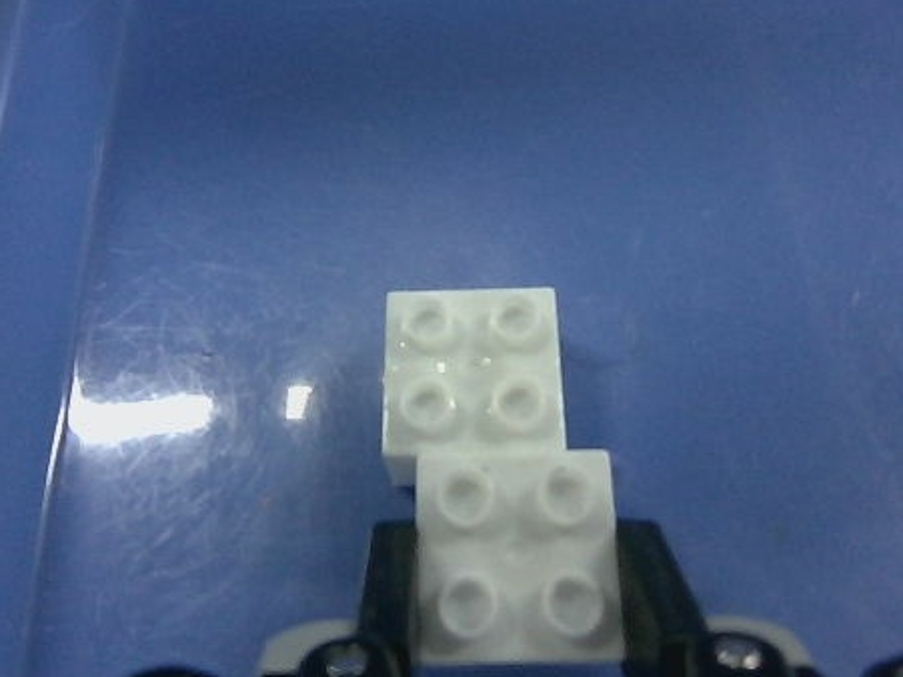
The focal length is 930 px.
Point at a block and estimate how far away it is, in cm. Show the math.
Pixel: (515, 573)
Edges: (518, 458), (521, 662)
Apparent size = √((521 − 518)² + (662 − 458)²) = 204 px
Actual size ≈ 3.0 cm
Distance = focal length × actual size / apparent size = 930 × 3.0 / 204 = 13.7 cm
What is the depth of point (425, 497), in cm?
14.8
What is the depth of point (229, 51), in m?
0.233
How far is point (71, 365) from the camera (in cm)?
19.2
